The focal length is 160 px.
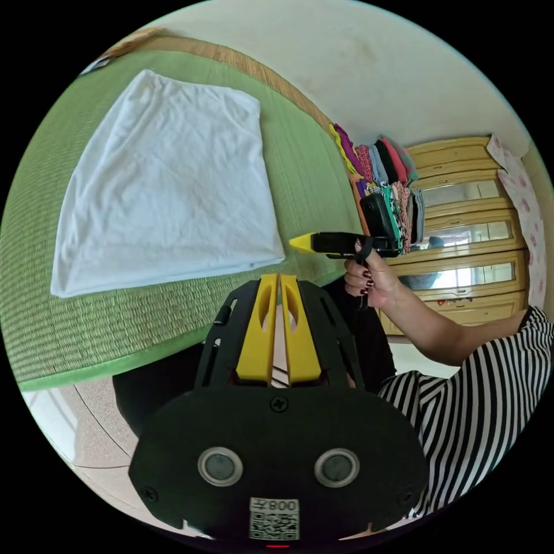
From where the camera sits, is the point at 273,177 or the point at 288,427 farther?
the point at 273,177

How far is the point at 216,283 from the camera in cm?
28.4

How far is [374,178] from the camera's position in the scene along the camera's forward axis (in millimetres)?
1207

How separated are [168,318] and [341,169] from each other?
1154 mm

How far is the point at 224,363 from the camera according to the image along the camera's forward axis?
6.5 centimetres

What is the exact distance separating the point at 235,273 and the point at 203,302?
86mm

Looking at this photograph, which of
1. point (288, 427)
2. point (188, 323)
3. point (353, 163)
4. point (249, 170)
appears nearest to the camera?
point (288, 427)

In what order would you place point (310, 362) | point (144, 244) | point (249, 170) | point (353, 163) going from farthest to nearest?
point (353, 163), point (249, 170), point (144, 244), point (310, 362)

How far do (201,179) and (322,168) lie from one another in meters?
0.61

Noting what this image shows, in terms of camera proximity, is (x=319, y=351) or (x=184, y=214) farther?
(x=184, y=214)

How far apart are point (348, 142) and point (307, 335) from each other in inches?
67.15

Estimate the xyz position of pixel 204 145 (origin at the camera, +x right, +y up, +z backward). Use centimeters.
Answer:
(-15.2, 27.5, -23.4)

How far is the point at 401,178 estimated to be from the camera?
43.05 inches

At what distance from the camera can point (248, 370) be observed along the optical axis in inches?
2.47

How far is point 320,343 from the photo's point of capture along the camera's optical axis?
0.244 feet

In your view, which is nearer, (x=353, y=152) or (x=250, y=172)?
(x=250, y=172)

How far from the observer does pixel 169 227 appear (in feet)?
0.66

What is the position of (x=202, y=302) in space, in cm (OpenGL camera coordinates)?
(-13.3, -3.5, -26.1)

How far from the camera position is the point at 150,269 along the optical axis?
18.0cm

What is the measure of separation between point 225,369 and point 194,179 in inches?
11.78

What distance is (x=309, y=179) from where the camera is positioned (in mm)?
516

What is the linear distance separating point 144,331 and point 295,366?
0.23 metres

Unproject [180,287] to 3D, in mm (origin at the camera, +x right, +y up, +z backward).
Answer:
(-162, -8, -236)
